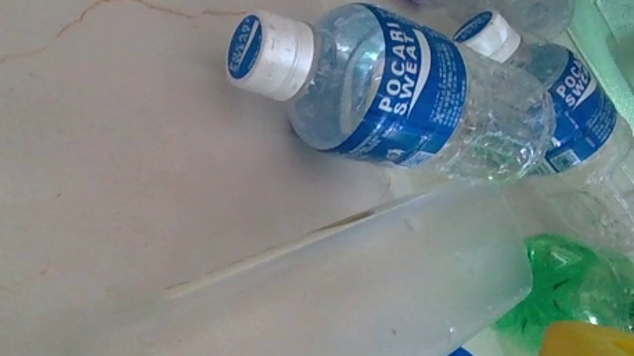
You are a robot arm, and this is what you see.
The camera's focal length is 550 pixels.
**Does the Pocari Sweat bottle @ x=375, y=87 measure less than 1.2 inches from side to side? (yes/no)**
no

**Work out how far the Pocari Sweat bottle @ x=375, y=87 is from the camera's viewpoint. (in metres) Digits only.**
0.198

